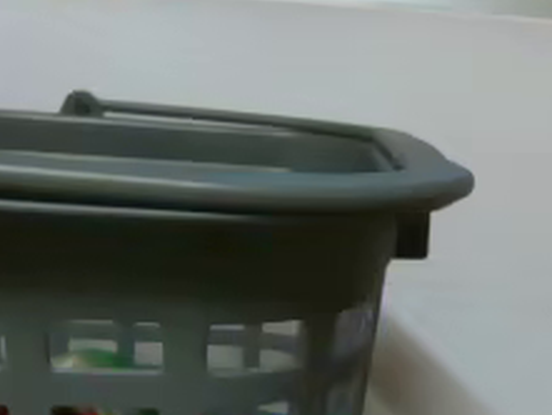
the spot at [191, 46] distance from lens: 617 millimetres
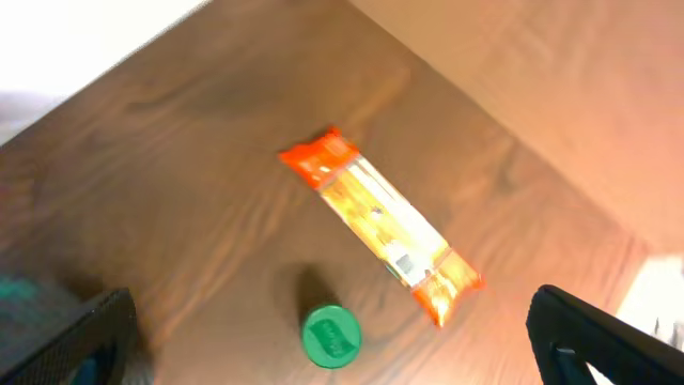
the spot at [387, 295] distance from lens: 476 millimetres
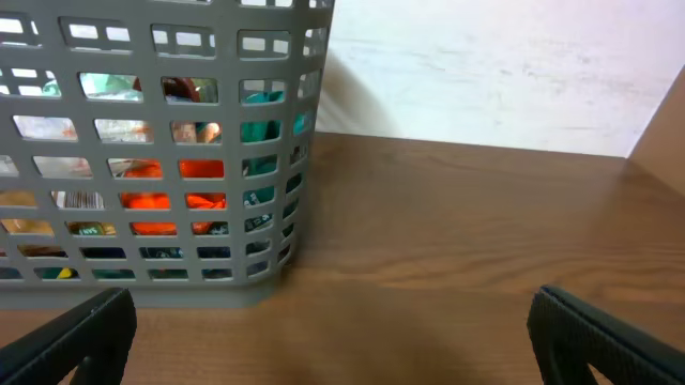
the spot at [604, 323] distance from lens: 70 millimetres
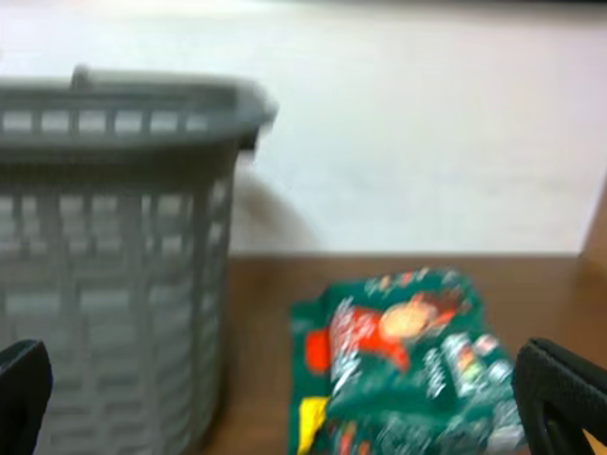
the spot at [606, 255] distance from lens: 672 millimetres
